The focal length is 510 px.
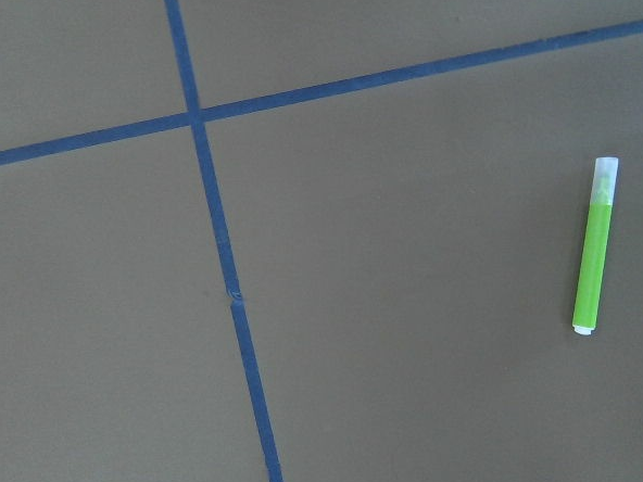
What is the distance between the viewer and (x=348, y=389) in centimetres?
37.7

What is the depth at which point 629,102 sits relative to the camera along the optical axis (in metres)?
0.39

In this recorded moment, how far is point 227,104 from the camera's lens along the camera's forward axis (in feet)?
1.23

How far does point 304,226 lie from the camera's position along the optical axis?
0.38m

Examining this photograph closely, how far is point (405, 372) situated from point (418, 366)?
1.1 centimetres

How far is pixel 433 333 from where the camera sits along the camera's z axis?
14.96 inches

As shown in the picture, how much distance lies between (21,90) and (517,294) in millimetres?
397

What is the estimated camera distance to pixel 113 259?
0.37 metres

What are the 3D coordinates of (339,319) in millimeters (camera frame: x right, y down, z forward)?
(13, 59, 377)

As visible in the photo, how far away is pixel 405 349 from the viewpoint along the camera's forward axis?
1.243 feet

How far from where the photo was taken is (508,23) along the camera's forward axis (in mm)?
385

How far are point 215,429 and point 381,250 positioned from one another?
0.18 m

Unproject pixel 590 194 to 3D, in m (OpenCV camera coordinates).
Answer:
(0.207, -0.036, 0.386)

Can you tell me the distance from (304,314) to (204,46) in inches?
8.32

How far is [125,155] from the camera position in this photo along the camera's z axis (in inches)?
14.63

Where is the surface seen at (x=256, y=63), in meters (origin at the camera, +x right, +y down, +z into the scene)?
(-0.048, -0.131, 0.377)

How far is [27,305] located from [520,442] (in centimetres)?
38.1

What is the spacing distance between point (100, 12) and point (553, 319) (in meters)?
0.41
